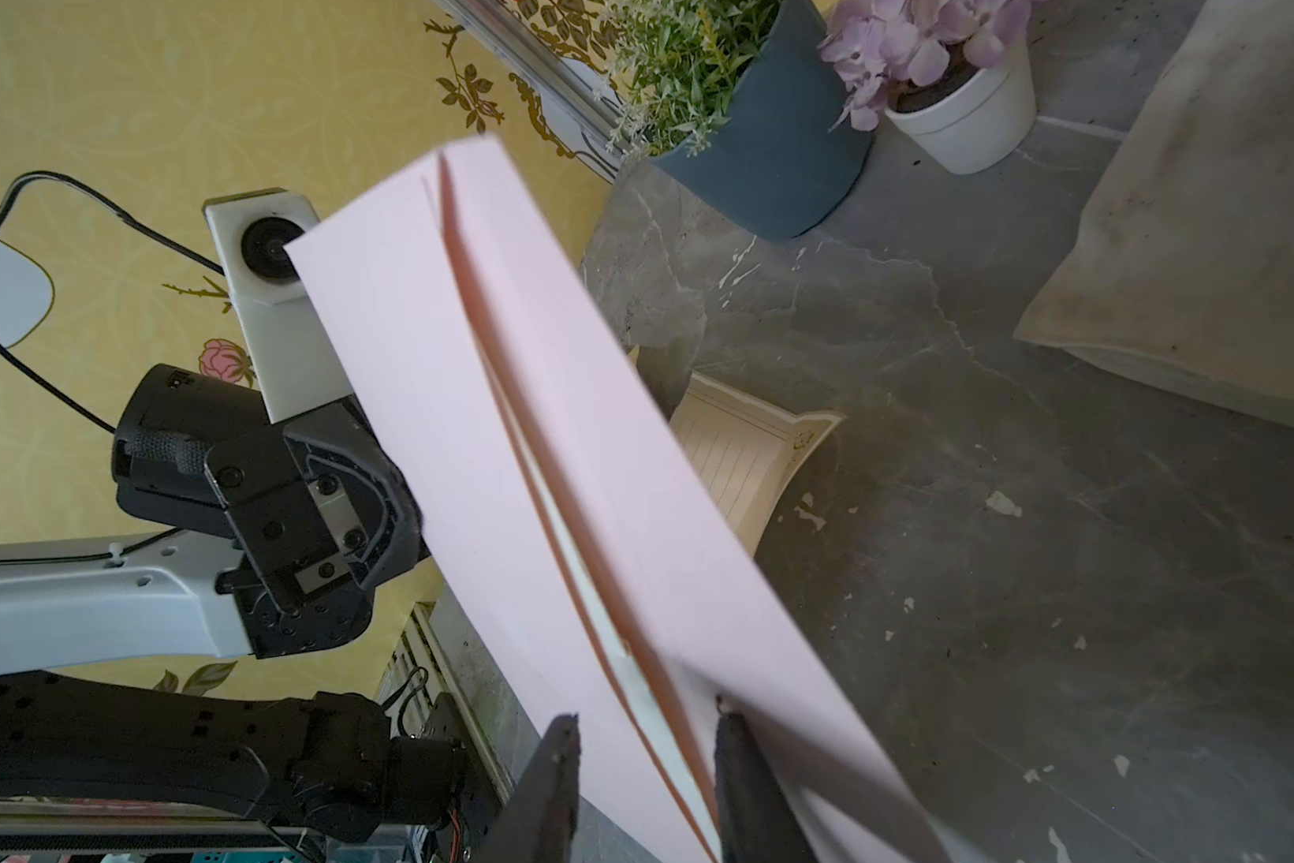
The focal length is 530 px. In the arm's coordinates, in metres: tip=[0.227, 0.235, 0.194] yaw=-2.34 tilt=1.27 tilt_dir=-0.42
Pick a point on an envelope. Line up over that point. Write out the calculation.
Envelope: at (637, 629)
Spot straight below the gripper: (696, 755)
Offset right in the image ≈ 0.005 m, after correcting for the viewing angle (in raw pixels, the point is left of the landing spot)
Offset up in the image ≈ 0.016 m
Image right, in the arm's axes = (cos(yaw), sin(yaw)) = (cos(-2.34), sin(-2.34)) = (-0.696, -0.718)
Image up, in the arm's axes = (-sin(yaw), cos(yaw)) = (0.718, -0.696)
Move = offset right × image right + offset up × image up = 0.005 × (-0.696, -0.718) + 0.016 × (0.718, -0.696) = (0.008, -0.015) m
Goal = tip + move = (0.227, 0.235) + (0.008, -0.015) = (0.235, 0.220) m
Distance to move = √(0.008² + (-0.015)²) = 0.017 m
Lined up already (within 0.02 m)? 0.017 < 0.02, so yes
